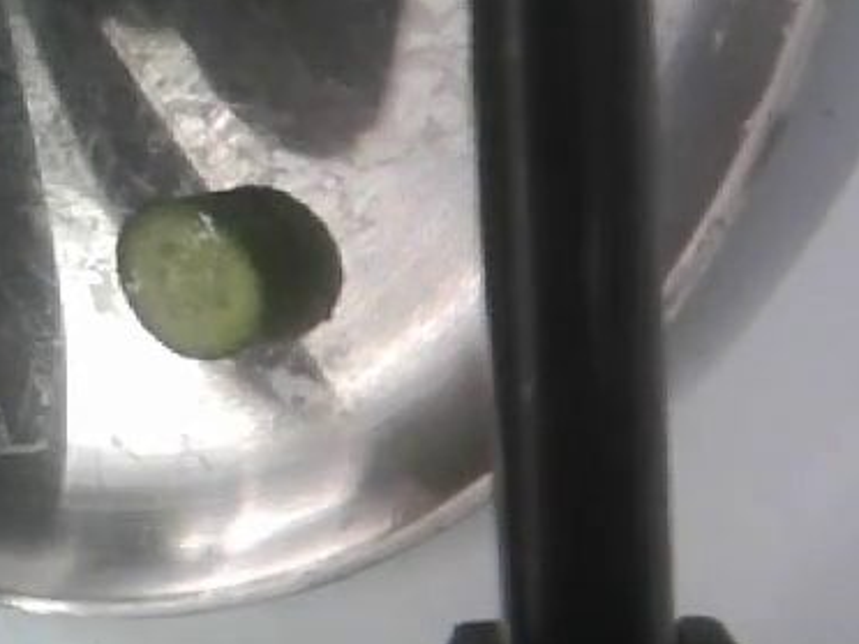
The real-world width of the vegetable is close to 3.2 centimeters.
Measured from the camera, the vegetable is 16.5 centimeters away.
